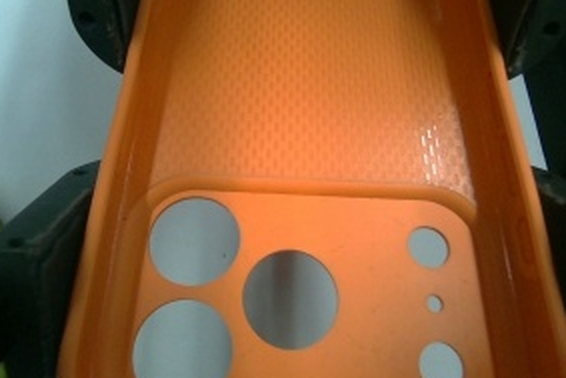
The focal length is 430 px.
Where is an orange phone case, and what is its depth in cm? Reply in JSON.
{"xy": [315, 113], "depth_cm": 8.6}
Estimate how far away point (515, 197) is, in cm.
7.2
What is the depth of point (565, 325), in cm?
6.2
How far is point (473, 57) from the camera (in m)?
0.087
